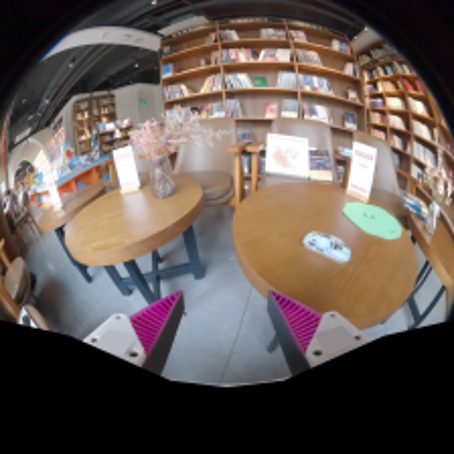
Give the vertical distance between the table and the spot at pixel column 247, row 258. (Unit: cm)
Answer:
Its height is 0.0 cm.
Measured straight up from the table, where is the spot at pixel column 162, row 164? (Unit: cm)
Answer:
It's 12.6 cm up.
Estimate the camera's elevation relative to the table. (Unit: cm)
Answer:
The camera is at 24.5 cm.
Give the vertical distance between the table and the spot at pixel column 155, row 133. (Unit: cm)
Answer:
It's 23.9 cm up.
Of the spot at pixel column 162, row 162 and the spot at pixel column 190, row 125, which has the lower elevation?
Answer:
It's the spot at pixel column 162, row 162.
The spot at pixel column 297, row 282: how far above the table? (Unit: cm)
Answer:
Its height is 0.0 cm.
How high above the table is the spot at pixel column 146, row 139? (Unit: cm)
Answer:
It's 22.7 cm up.
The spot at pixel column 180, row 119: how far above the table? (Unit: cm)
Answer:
Its height is 27.3 cm.
